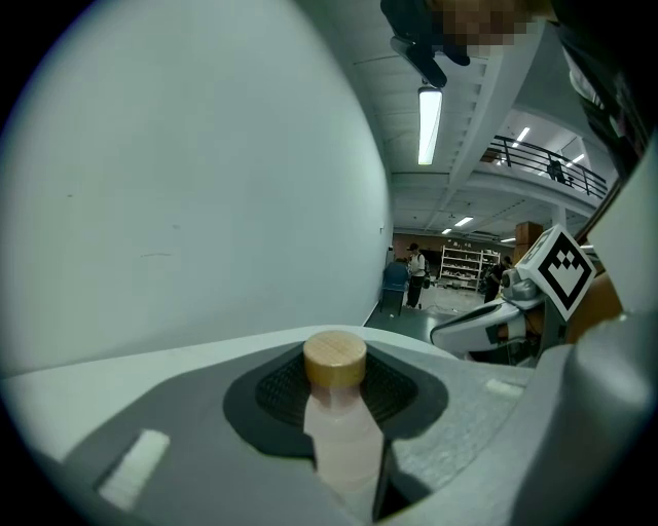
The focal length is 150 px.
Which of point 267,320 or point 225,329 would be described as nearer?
point 225,329

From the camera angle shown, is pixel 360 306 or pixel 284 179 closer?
pixel 284 179

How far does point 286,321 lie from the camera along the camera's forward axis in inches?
19.41

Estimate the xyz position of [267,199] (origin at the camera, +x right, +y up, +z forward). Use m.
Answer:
(-0.165, 0.170, 0.370)

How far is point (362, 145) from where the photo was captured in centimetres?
98.4

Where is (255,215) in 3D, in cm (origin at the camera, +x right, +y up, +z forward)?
(-18.4, 12.1, 34.5)

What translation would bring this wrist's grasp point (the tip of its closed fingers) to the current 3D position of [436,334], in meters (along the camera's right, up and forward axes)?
(0.110, -0.025, 0.038)

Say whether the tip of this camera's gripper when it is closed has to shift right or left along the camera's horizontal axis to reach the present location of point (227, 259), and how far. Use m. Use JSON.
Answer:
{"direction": "left", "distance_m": 0.229}

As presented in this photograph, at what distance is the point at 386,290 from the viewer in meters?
2.290

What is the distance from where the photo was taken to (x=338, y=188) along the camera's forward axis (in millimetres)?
728

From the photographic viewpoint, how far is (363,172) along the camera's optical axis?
3.442ft

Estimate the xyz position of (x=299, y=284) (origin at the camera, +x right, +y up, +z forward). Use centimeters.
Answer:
(-11.3, -6.8, 54.4)

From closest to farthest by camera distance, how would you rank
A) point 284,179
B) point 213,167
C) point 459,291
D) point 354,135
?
point 213,167 < point 284,179 < point 354,135 < point 459,291

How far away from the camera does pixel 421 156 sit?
1.399 m

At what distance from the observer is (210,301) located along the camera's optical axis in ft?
0.867

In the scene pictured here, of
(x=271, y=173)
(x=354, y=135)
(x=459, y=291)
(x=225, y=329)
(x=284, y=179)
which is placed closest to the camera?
(x=225, y=329)

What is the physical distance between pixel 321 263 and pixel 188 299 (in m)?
0.498

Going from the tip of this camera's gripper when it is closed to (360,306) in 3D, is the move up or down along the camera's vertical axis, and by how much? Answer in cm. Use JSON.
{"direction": "down", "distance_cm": 32.6}

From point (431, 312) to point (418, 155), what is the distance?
2.326 meters

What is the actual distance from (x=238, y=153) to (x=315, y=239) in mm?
388

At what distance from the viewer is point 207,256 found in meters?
0.254

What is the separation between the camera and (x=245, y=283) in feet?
1.120

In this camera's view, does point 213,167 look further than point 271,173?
No

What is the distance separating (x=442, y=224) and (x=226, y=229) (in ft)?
15.365

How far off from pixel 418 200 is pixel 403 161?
1.413 m

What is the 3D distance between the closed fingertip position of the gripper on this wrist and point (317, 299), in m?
0.569

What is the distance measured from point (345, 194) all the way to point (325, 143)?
29.7cm
